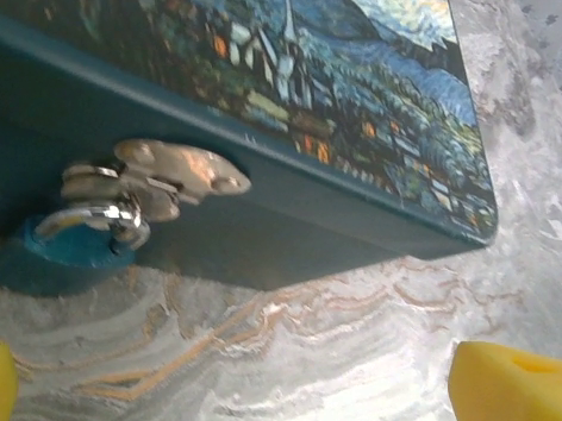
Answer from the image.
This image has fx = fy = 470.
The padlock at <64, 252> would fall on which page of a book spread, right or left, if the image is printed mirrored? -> right
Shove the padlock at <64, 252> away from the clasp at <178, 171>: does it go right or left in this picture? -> left
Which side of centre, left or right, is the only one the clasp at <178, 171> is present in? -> left
